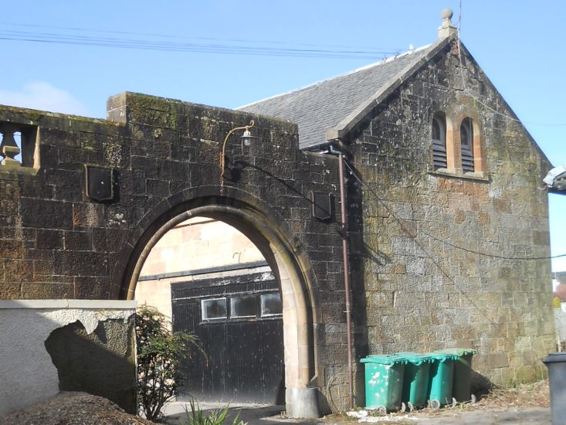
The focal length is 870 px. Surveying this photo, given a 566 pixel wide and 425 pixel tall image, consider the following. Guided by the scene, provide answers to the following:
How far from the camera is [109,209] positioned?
11021mm

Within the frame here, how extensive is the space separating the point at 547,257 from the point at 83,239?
10.1m

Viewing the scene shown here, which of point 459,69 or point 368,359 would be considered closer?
point 368,359

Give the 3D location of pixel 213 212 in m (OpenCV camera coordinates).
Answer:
(-0.98, 0.01, 12.34)

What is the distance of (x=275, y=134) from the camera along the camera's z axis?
13078 mm

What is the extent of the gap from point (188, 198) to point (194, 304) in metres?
6.09

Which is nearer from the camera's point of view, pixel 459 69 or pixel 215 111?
pixel 215 111

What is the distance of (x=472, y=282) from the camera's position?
15688 mm

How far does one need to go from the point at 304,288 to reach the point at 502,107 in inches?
250

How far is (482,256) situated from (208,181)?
619cm

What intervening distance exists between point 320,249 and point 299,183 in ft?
3.50

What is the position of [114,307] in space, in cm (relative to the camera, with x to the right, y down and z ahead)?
(-171, 96, 886)

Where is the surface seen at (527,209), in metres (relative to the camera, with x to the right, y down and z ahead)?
(4.80, -0.07, 17.11)

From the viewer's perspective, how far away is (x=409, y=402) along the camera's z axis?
1336 centimetres

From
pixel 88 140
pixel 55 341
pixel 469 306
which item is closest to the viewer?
pixel 55 341

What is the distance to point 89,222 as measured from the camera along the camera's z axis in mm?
10787

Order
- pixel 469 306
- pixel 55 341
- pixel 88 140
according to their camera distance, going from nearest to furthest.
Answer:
pixel 55 341 → pixel 88 140 → pixel 469 306

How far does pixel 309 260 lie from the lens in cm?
1324

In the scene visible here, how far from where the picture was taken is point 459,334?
50.1 feet

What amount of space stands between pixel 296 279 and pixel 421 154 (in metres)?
3.64

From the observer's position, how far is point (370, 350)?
13.8 metres

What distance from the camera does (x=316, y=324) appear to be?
13186mm

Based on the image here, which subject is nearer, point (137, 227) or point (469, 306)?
point (137, 227)
